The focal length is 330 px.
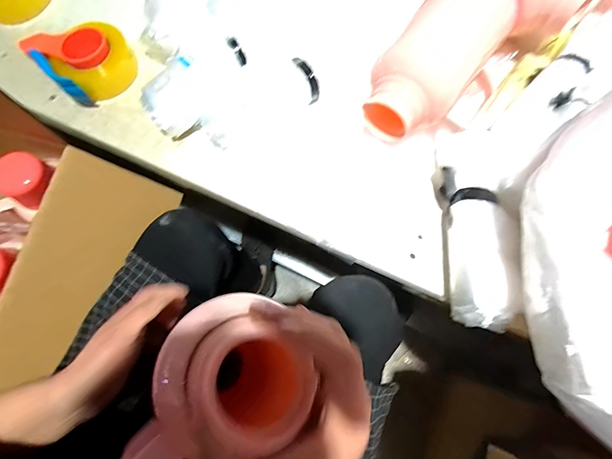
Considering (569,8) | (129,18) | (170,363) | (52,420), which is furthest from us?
(129,18)

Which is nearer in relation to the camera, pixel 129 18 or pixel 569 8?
pixel 569 8

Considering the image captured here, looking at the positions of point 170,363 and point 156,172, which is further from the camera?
point 156,172

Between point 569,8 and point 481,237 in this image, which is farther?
point 569,8

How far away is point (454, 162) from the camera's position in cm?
49.8

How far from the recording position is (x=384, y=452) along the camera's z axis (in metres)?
0.918

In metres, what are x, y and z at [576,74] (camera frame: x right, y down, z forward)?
(0.394, -0.226, 0.491)

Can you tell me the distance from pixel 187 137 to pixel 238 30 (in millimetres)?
185

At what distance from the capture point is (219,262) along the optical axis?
0.500 meters

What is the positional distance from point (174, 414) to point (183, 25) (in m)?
0.546

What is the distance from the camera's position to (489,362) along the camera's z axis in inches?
33.38

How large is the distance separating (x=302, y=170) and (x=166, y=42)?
0.958ft

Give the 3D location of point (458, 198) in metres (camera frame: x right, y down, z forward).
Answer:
(0.204, -0.043, 0.449)

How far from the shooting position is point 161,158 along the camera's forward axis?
1.783ft

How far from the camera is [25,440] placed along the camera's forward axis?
11.45 inches

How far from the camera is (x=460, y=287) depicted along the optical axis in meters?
0.426

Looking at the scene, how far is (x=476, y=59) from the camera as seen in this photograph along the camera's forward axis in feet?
1.495

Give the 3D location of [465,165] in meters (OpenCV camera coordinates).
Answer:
(0.234, -0.095, 0.494)

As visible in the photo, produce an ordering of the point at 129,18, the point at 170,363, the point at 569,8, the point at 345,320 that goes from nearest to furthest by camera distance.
the point at 170,363
the point at 345,320
the point at 569,8
the point at 129,18

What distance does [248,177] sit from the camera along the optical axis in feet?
1.838

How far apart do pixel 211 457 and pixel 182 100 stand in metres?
0.463

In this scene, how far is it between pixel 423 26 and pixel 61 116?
1.880ft

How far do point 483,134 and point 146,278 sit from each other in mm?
521
